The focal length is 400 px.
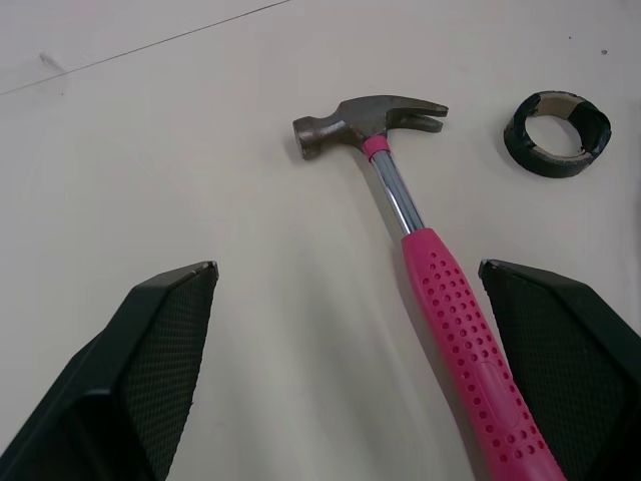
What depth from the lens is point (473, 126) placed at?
0.20 meters

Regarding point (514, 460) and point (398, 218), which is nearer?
point (514, 460)

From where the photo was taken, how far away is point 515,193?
186 millimetres

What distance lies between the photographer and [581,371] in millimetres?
65

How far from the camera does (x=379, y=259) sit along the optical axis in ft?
0.60

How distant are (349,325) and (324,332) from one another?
11 mm

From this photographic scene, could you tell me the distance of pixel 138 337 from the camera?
6.2cm

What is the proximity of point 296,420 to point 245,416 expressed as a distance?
0.070ft

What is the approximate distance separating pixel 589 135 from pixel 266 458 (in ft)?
0.69

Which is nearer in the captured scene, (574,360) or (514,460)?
(574,360)

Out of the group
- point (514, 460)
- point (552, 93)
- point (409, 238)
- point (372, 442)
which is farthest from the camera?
point (552, 93)

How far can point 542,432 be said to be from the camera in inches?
3.01

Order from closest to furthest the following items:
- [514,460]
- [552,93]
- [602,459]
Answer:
1. [602,459]
2. [514,460]
3. [552,93]

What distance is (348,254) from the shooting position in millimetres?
186

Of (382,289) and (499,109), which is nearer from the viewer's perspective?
(382,289)

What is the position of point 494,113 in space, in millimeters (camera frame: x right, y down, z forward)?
(94, -70, 207)

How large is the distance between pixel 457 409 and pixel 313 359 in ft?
0.20

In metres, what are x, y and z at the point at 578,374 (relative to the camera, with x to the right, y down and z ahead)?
(0.044, 0.022, 0.065)

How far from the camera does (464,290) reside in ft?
0.52

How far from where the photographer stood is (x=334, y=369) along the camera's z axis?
0.541ft

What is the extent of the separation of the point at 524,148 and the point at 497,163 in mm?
14

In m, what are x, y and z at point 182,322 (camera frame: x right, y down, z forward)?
(-0.027, 0.016, 0.078)

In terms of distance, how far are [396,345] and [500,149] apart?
0.11m
